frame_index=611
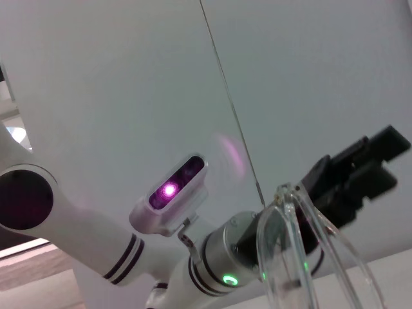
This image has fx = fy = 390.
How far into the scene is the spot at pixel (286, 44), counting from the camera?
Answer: 72.9 cm
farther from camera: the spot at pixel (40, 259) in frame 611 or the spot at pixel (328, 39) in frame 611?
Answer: The spot at pixel (40, 259) in frame 611
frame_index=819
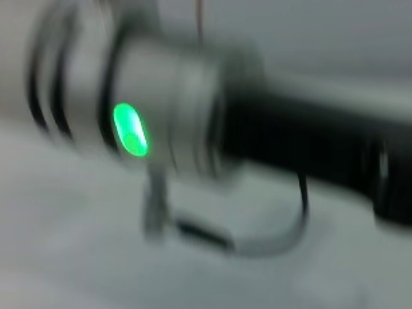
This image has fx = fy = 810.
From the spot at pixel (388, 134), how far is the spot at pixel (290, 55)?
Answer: 46.4 cm
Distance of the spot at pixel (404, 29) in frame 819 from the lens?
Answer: 71.7 cm
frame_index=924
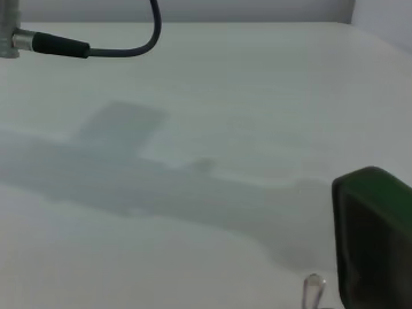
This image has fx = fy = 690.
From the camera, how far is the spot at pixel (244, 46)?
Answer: 69.7 cm
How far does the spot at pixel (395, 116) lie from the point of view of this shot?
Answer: 55.6 cm
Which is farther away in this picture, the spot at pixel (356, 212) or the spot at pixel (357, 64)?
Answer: The spot at pixel (357, 64)
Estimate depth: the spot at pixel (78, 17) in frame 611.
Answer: 71.4 cm
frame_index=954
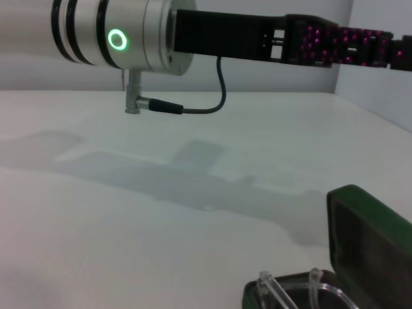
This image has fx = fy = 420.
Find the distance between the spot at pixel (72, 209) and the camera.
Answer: 34.0 cm
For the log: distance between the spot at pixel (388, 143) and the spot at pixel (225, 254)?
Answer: 36.5 cm
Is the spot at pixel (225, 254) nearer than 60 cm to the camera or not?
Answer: Yes
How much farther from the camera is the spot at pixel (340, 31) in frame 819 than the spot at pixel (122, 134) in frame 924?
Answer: 25.3 cm
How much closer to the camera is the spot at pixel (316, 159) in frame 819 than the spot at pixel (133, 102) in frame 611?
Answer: 45.0 cm
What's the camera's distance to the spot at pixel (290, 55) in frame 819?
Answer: 72.1 cm
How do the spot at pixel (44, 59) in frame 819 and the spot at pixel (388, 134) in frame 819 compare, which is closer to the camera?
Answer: The spot at pixel (388, 134) in frame 819
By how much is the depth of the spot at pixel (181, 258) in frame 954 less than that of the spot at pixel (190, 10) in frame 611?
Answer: 42.6 cm
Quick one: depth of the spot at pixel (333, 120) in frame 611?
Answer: 73.9 cm
